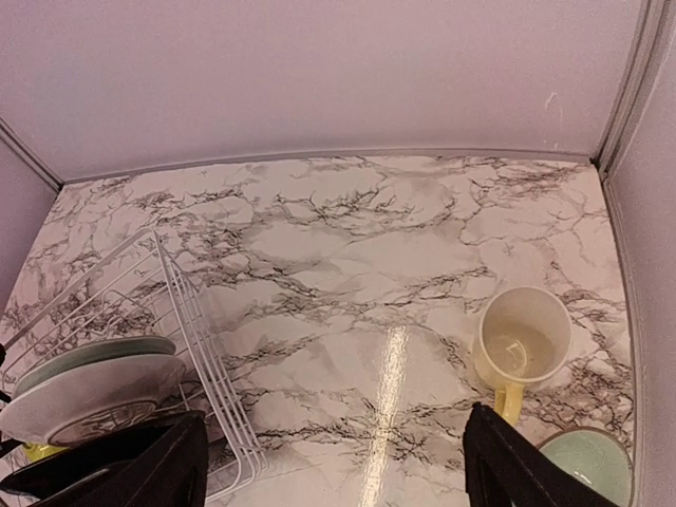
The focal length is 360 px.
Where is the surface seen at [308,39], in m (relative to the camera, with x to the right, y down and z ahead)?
(-0.024, -0.259, 0.394)

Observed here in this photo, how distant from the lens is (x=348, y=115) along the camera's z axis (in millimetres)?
494

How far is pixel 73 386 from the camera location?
218 millimetres

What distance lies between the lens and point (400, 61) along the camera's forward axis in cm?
40.0

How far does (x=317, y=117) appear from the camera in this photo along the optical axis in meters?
0.51

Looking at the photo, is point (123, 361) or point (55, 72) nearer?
point (123, 361)

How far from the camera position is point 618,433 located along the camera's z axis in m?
0.26

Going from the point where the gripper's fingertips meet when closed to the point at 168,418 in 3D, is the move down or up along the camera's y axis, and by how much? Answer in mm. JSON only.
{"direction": "down", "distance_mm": 82}

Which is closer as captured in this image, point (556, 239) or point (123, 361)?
point (123, 361)

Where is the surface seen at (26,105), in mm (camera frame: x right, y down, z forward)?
(-635, -308, 538)

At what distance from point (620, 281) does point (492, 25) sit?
0.33 meters

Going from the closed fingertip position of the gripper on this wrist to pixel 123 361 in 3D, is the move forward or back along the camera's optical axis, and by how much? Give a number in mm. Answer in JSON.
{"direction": "forward", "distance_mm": 159}

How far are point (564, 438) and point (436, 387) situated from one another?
0.473 ft

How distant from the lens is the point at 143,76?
0.47 metres

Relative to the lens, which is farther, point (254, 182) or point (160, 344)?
point (254, 182)

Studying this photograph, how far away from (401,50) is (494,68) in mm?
116

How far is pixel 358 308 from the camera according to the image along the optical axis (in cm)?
40.7

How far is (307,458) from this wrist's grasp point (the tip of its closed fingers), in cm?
29.2

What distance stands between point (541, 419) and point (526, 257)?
18.6cm

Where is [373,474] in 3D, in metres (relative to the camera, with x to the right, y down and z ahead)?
(0.044, 0.221, 0.312)

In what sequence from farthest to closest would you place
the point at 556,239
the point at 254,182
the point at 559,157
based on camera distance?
the point at 254,182, the point at 559,157, the point at 556,239

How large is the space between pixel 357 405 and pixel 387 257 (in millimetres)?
175

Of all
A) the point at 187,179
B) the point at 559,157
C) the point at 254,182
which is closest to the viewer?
the point at 559,157

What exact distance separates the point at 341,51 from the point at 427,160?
191mm

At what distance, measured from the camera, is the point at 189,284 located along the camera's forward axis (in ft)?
1.57

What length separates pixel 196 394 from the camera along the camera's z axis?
397 millimetres

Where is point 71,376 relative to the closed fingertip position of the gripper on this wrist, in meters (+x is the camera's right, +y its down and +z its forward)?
(-0.194, 0.042, 0.121)
